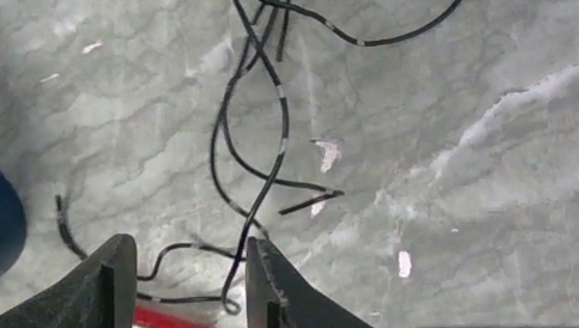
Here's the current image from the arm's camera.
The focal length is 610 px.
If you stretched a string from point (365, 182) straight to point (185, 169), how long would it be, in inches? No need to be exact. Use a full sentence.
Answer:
The 3D distance between point (365, 182) and point (185, 169) comes to 2 inches.
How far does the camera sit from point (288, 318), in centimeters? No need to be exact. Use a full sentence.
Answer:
The depth of point (288, 318) is 9 centimeters.
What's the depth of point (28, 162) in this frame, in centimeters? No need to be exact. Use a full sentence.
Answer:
Measured from the camera, point (28, 162) is 19 centimeters away.
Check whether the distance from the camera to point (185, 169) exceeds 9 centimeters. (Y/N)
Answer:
Y
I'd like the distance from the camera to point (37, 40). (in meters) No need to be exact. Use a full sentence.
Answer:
Measured from the camera, point (37, 40) is 0.18 meters away.
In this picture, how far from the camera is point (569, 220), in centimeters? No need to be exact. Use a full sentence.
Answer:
Point (569, 220) is at a depth of 18 centimeters.
